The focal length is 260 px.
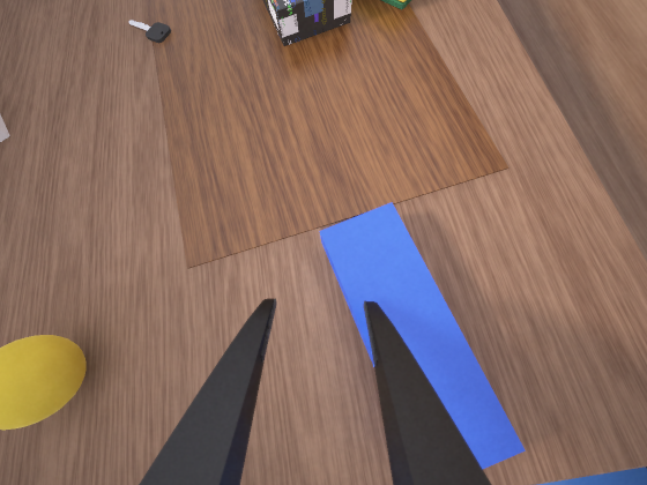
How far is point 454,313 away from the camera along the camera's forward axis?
199 millimetres

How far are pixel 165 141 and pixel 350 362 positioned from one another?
0.267 m

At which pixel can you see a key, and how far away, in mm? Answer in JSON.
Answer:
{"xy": [154, 30], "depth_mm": 290}

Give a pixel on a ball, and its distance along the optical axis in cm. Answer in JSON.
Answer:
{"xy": [24, 382], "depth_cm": 15.0}

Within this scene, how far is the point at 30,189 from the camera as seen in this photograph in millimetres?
245

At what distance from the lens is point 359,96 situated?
0.255 metres

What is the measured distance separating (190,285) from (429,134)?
0.813 ft

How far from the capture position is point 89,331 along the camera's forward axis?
0.205m

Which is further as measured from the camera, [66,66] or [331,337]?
[66,66]

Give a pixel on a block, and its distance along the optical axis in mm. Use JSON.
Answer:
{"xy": [423, 322], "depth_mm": 169}

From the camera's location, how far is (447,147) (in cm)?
23.5

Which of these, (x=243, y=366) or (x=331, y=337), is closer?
(x=243, y=366)

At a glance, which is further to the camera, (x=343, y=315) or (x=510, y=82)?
(x=510, y=82)

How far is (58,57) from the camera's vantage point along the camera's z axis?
0.964ft

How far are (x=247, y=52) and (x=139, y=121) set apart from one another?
137 millimetres

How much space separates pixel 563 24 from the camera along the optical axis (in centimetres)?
52.1

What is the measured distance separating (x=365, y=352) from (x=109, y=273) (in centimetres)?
22.6

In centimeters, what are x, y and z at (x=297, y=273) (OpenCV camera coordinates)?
(-2.2, 2.6, 21.1)

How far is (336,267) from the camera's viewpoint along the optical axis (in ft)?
0.595

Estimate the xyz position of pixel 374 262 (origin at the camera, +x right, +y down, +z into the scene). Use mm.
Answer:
(35, 15, 181)
